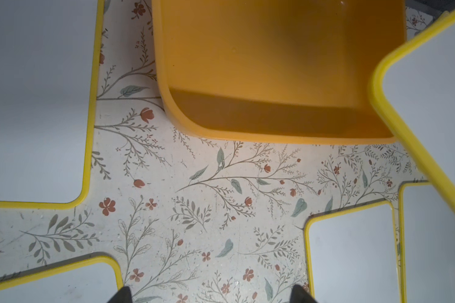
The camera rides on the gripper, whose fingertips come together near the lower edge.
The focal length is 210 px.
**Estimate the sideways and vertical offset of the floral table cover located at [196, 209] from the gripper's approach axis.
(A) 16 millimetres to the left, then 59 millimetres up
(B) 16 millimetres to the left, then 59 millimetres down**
(B) 16 millimetres to the left, then 59 millimetres down

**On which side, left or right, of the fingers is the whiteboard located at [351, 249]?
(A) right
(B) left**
(A) right

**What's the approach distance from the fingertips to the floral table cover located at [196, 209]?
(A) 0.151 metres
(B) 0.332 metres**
(A) 0.151 metres

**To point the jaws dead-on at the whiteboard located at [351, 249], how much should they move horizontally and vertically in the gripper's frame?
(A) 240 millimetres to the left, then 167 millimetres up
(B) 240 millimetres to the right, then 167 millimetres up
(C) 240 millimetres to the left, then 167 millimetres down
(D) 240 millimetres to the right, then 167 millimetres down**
(D) 240 millimetres to the right, then 167 millimetres down

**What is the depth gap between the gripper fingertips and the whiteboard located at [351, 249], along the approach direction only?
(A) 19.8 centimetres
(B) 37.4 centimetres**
(A) 19.8 centimetres

